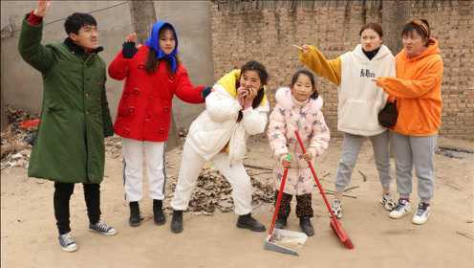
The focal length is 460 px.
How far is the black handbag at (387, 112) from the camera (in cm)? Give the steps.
Edge pixels: (388, 100), (388, 128)
Physical size ≈ 23.7 cm
Apparent size = 128 - 100 = 28 px
Distance = focal length · physical size / apparent size = 460 · 23.7 / 28 = 389.4 cm
